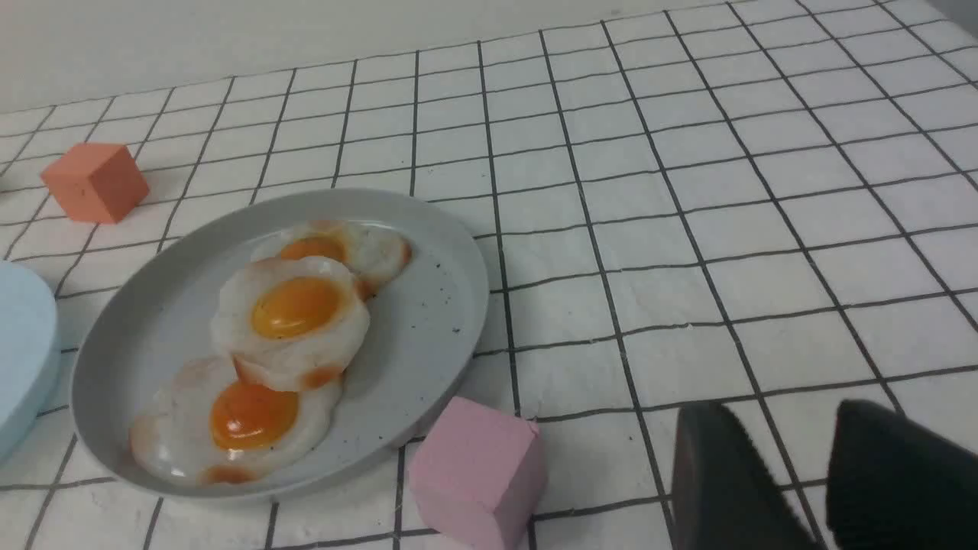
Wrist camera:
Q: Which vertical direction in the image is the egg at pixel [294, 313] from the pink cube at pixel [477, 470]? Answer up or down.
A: up
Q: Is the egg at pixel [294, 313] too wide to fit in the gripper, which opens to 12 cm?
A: nope
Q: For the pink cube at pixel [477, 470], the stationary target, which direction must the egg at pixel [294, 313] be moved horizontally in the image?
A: right
